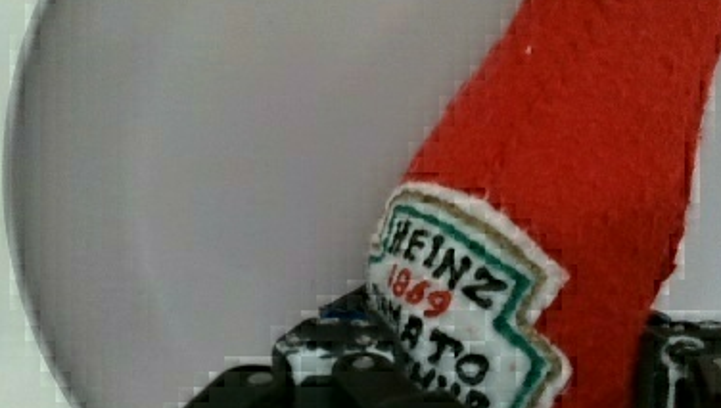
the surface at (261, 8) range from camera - 6.3 inches
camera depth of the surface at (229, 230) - 6.5 inches
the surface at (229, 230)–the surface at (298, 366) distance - 2.5 inches
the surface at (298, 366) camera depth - 4.4 inches
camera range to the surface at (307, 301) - 6.7 inches
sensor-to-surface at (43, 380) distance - 6.4 inches
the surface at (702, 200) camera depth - 6.9 inches
